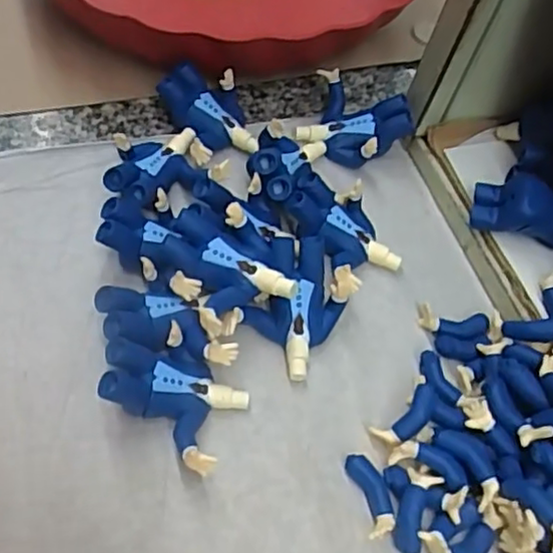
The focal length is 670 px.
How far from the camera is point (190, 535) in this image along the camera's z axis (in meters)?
0.24

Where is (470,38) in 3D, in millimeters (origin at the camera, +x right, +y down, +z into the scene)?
(83, -102, 289)

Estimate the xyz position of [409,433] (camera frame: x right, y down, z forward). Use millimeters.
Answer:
(49, 58, 263)

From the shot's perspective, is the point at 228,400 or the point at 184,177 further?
the point at 184,177

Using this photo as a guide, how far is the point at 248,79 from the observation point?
0.35 m

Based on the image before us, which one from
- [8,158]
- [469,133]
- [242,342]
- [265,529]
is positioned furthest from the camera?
[469,133]

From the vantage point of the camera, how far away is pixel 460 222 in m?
0.32

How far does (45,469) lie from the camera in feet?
0.80

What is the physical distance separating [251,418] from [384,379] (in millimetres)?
59

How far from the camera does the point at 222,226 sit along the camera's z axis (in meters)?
0.28

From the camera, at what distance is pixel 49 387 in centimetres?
26.0

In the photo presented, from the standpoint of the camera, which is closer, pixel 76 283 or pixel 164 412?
pixel 164 412

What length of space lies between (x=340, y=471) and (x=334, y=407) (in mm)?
25

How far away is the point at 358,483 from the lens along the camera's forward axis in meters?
0.26

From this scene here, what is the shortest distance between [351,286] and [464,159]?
0.10 m

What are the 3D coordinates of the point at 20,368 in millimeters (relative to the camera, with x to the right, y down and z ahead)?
(-102, 36, 262)

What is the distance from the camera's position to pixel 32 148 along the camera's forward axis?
31.2 cm

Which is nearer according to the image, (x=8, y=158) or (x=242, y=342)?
(x=242, y=342)

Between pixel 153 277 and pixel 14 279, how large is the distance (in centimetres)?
6.2

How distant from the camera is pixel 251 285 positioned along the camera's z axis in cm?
26.6

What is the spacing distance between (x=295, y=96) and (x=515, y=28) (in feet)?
0.37

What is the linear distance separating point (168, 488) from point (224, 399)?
0.04 metres

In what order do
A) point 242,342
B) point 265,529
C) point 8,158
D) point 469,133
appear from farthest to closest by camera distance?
point 469,133, point 8,158, point 242,342, point 265,529
